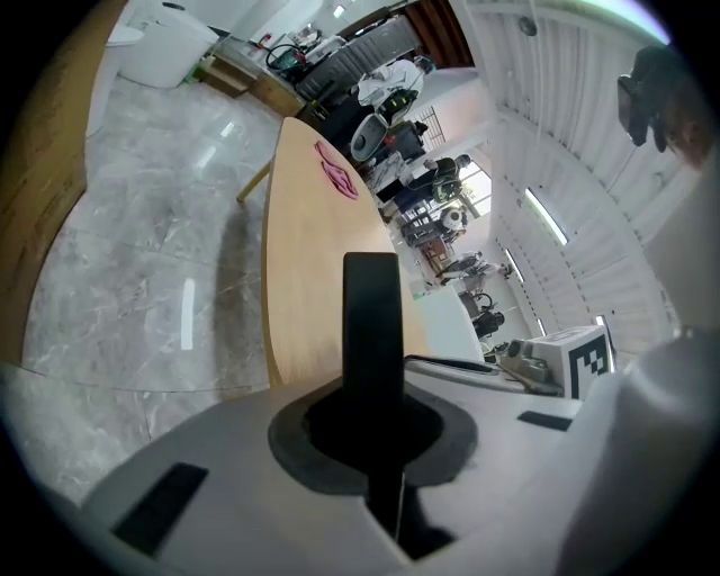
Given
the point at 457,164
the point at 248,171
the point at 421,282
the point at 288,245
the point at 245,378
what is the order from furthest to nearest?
the point at 421,282 → the point at 457,164 → the point at 248,171 → the point at 245,378 → the point at 288,245

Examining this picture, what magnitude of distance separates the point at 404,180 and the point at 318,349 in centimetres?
271.8

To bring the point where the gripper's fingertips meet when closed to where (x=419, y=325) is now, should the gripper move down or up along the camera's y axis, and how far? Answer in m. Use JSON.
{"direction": "down", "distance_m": 0.078}

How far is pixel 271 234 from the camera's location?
19.4 cm

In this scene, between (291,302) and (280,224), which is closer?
(291,302)

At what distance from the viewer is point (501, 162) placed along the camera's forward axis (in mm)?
2518

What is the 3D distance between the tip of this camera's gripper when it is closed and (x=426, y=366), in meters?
0.052

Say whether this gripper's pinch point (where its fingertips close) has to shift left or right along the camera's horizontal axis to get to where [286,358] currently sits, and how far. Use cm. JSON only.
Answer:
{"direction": "left", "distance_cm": 8.1}

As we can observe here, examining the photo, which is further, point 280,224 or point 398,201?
point 398,201

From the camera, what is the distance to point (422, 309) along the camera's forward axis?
3.707 ft

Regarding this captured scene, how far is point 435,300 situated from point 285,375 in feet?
3.631

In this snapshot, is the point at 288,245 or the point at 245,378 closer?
the point at 288,245

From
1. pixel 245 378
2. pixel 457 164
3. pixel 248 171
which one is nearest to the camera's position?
pixel 245 378

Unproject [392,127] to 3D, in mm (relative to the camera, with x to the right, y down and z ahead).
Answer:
(415, -2216, 1864)

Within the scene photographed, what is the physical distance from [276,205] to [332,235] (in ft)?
0.391

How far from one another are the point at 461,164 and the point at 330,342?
106.79 inches

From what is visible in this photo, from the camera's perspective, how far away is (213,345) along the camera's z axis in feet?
1.344

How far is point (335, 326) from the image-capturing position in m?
0.222

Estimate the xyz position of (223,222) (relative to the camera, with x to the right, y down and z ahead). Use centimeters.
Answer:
(-57.4, -26.0, 56.3)

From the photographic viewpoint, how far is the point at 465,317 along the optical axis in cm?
97.2

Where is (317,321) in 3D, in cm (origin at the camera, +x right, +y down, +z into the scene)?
(-5.5, 4.4, 20.2)

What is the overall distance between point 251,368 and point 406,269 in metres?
2.506

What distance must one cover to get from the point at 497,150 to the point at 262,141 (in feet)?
13.292

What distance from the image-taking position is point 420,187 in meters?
2.194

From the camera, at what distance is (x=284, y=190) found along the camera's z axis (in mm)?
247

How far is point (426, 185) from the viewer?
214.3cm

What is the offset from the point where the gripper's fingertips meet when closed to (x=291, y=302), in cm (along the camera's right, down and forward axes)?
(-8.7, -3.4, 7.2)
